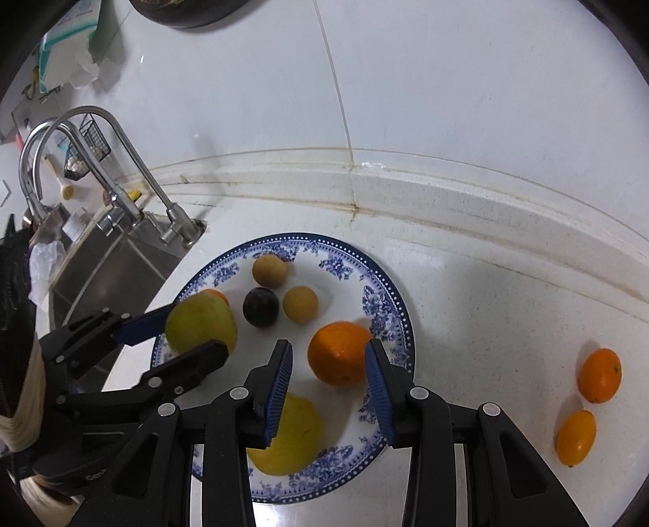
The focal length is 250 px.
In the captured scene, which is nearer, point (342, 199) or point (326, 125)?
point (326, 125)

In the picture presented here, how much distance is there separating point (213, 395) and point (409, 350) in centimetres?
14.4

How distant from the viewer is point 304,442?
104 millimetres

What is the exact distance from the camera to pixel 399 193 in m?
0.209

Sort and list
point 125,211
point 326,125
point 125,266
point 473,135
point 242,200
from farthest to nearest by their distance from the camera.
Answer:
point 125,211, point 125,266, point 242,200, point 326,125, point 473,135

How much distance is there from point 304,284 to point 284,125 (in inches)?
6.33

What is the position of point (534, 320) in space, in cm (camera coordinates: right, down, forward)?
(15.9, 3.2, 14.1)

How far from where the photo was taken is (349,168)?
21.9 centimetres

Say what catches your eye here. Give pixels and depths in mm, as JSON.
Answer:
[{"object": "blue-and-white plate", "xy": [385, 300], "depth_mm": 169}, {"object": "green pear", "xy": [201, 324], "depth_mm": 133}, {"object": "yellow fruit", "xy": [294, 438], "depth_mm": 103}]

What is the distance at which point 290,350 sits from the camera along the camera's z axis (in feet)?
0.378

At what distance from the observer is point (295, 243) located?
22.1 cm

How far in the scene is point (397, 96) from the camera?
14.6cm

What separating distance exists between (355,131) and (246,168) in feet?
0.503

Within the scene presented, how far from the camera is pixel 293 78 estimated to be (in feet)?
0.538

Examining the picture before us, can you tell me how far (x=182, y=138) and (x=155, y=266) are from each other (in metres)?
0.199

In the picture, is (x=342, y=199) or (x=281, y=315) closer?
(x=281, y=315)

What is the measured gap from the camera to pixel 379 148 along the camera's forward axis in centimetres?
19.5

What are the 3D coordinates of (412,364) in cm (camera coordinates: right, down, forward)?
(5.0, 5.1, 13.8)
